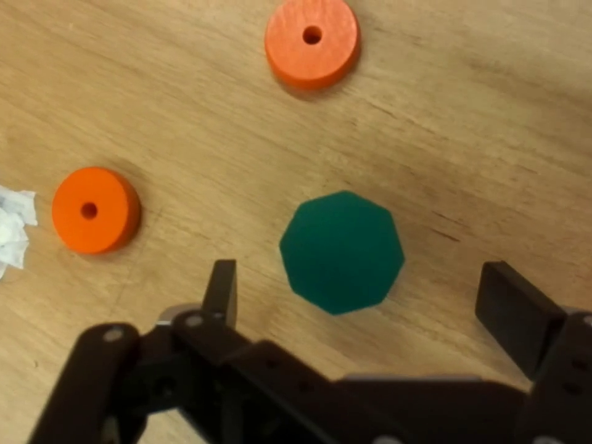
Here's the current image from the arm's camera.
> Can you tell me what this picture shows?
A black gripper is positioned over a wooden surface with a green eight-sided piece, two round orange pieces with holes in the middle, and a bit of crumpled white material at the left edge.
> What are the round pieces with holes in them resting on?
They are resting on a wooden surface.
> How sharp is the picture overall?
Slightly soft, but clear enough
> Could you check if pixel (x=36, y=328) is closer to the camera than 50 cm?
yes
